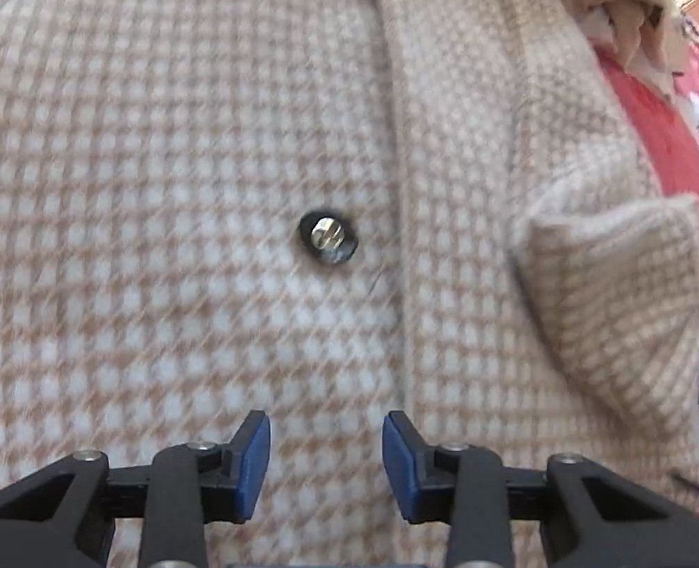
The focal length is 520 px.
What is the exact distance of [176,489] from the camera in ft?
0.260

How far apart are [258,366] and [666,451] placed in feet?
0.914

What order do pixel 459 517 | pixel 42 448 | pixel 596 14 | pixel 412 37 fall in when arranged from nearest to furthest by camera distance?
pixel 459 517
pixel 42 448
pixel 412 37
pixel 596 14

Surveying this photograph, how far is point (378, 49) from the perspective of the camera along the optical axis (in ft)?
0.921

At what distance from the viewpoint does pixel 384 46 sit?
0.286 meters

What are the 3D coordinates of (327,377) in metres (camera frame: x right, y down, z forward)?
(-0.008, 0.036, 0.200)

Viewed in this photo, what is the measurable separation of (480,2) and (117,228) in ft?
1.104

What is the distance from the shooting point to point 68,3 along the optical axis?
8.07 inches

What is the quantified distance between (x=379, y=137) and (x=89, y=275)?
151 mm

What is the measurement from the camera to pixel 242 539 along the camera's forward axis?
0.169m

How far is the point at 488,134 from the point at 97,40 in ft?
0.714

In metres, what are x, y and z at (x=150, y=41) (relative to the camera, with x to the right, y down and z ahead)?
(-0.093, -0.117, 0.215)

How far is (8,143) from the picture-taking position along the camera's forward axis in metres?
0.170

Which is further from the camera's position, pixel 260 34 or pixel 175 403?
pixel 260 34

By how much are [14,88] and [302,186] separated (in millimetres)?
138

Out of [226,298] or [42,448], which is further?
[226,298]

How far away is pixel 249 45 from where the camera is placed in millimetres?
235

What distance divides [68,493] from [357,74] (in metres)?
0.244

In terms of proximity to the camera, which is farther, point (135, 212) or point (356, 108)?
point (356, 108)

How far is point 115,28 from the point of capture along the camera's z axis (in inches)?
8.31

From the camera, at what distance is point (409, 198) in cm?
24.2

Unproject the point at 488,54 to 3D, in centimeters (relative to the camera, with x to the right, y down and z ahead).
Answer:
(10.0, -16.3, 33.4)

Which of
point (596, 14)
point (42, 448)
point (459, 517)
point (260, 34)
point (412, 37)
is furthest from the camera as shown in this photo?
point (596, 14)
